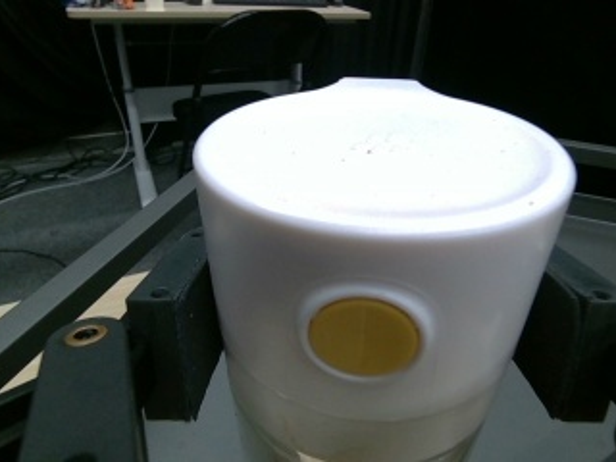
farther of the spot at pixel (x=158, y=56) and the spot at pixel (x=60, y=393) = the spot at pixel (x=158, y=56)
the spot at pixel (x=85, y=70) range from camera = 207 centimetres
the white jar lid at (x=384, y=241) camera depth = 5 centimetres
